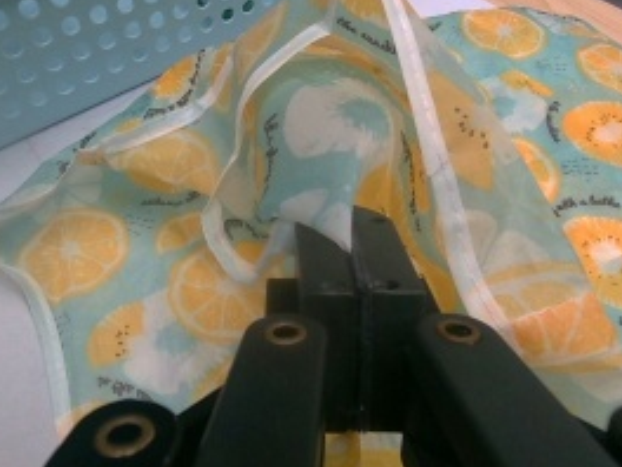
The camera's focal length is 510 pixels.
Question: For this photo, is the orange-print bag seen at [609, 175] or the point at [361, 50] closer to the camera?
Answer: point at [361, 50]

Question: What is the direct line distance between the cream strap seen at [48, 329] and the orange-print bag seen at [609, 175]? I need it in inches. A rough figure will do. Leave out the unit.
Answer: 10

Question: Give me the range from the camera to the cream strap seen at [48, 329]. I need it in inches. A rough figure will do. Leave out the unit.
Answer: 8

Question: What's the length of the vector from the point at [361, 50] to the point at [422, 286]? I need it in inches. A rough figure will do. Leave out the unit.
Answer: 3

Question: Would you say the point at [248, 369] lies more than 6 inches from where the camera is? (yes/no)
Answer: No.

